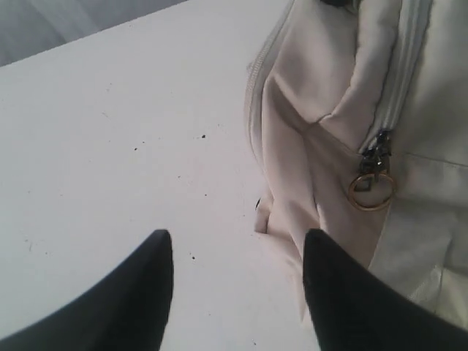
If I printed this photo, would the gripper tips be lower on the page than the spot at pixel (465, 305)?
no
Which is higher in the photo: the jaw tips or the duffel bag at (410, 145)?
the duffel bag at (410, 145)
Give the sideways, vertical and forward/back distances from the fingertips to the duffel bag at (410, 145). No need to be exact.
right: 11cm, up: 0cm, forward: 11cm
